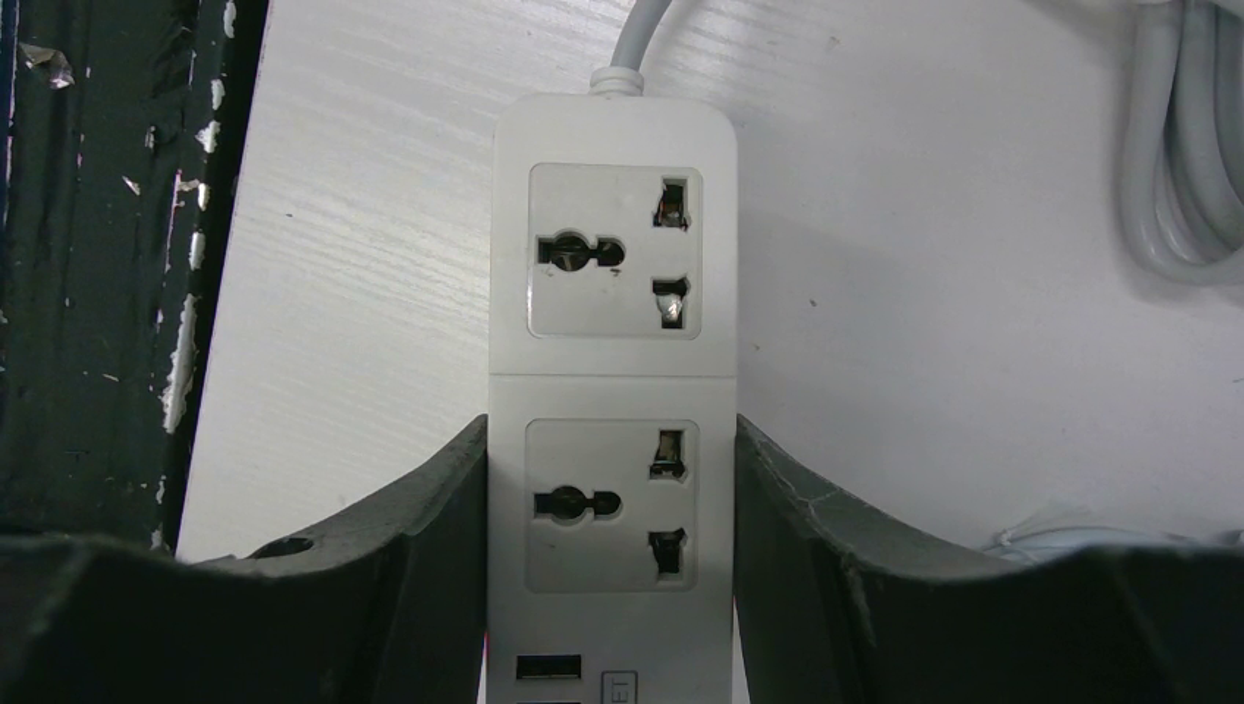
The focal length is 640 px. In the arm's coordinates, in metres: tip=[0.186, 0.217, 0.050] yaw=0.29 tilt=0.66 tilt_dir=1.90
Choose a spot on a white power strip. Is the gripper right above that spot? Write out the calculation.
White power strip: at (615, 169)
Spot straight below the gripper: (611, 425)
Error right in the image ≈ 0.001 m
Error up in the image ≈ 0.057 m
Image right, in the arm's axes = (cos(yaw), sin(yaw)) = (cos(0.29), sin(0.29)) = (0.958, 0.286)
Image up, in the arm's axes = (-sin(yaw), cos(yaw)) = (-0.286, 0.958)
Move = error right × image right + error up × image up = 0.001 × (0.958, 0.286) + 0.057 × (-0.286, 0.958) = (-0.015, 0.055) m
Target = tip + move = (0.186, 0.217) + (-0.015, 0.055) = (0.171, 0.272) m
Length of the move = √((-0.015)² + 0.055²) = 0.057 m
Lined up (within 0.02 m)? 0.057 ≥ 0.02, so no
